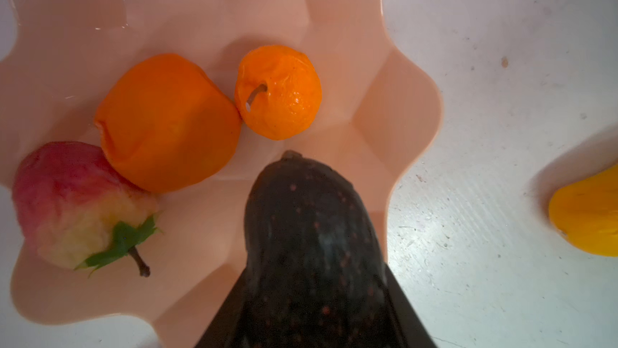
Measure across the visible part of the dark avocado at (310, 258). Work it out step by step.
True span ≈ 3.8 cm
Edges: (247, 258), (382, 258)
Span in the image = 382 - 247 = 135 px
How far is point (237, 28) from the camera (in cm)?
17.5
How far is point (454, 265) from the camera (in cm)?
19.6
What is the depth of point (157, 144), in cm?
12.1
